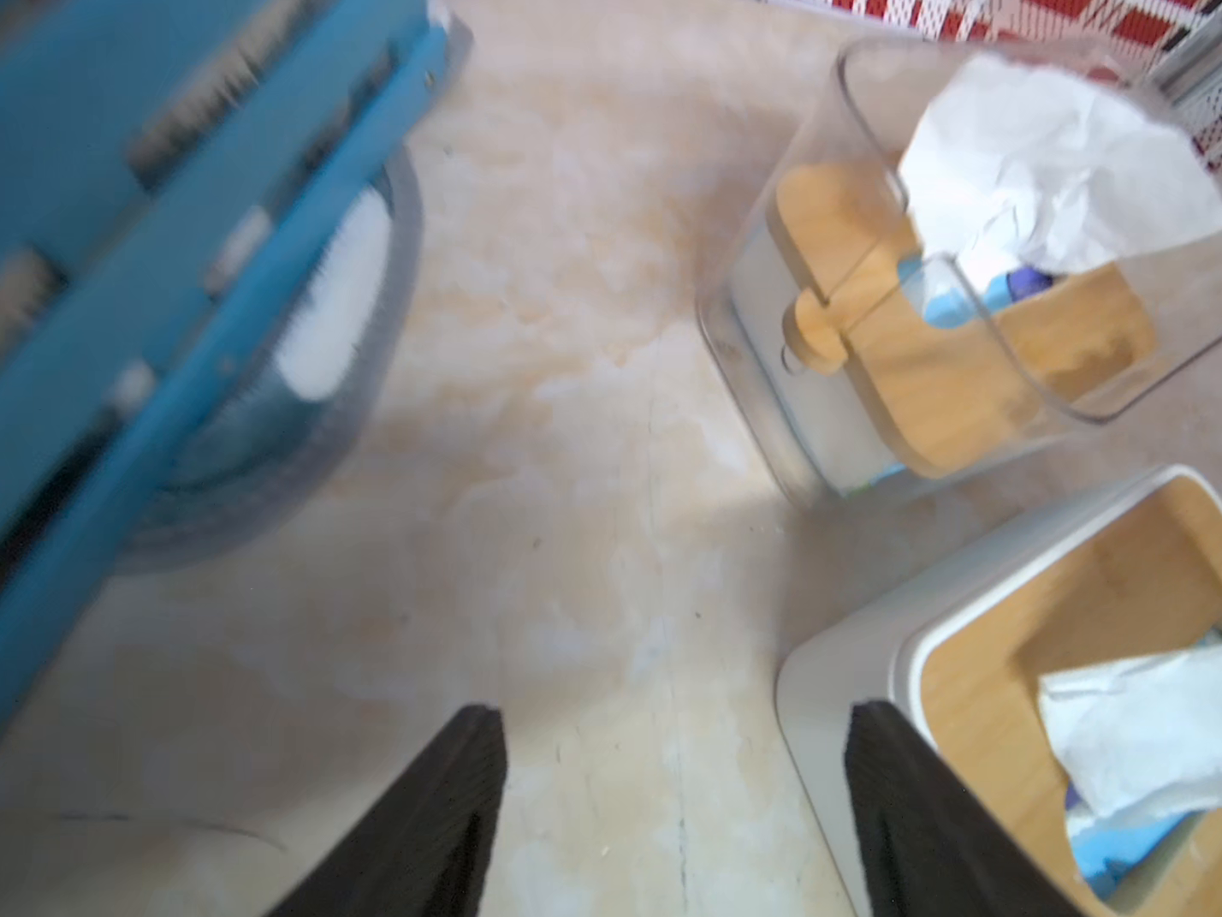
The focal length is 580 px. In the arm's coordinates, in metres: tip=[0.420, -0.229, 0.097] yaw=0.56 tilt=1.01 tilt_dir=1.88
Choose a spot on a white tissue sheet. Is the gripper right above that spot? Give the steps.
White tissue sheet: at (1184, 729)
Going straight down, the gripper lands at: (563, 740)
Gap right in the picture ≈ 0.148 m
Gap up in the picture ≈ 0.001 m
Picture right, in the arm's axes = (cos(yaw), sin(yaw)) = (cos(0.56), sin(0.56)) = (0.847, 0.531)
Picture up, in the arm's axes = (-sin(yaw), cos(yaw)) = (-0.531, 0.847)
Move = gap right × picture right + gap up × picture up = 0.148 × (0.847, 0.531) + 0.001 × (-0.531, 0.847) = (0.125, 0.079) m
Target = tip + move = (0.420, -0.229) + (0.125, 0.079) = (0.545, -0.150) m
Distance to move = √(0.125² + 0.079²) = 0.148 m
Lined up (within 0.02 m)? 0.148 ≥ 0.02, so no
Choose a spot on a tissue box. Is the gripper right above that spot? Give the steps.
Tissue box: at (1110, 576)
Going straight down, the gripper lands at: (563, 740)
Gap right in the picture ≈ 0.159 m
Gap up in the picture ≈ 0.043 m
Picture right, in the arm's axes = (cos(yaw), sin(yaw)) = (cos(0.56), sin(0.56)) = (0.847, 0.531)
Picture up, in the arm's axes = (-sin(yaw), cos(yaw)) = (-0.531, 0.847)
Move = gap right × picture right + gap up × picture up = 0.159 × (0.847, 0.531) + 0.043 × (-0.531, 0.847) = (0.112, 0.121) m
Target = tip + move = (0.420, -0.229) + (0.112, 0.121) = (0.532, -0.108) m
Distance to move = √(0.112² + 0.121²) = 0.165 m
Lined up (within 0.02 m)? 0.165 ≥ 0.02, so no
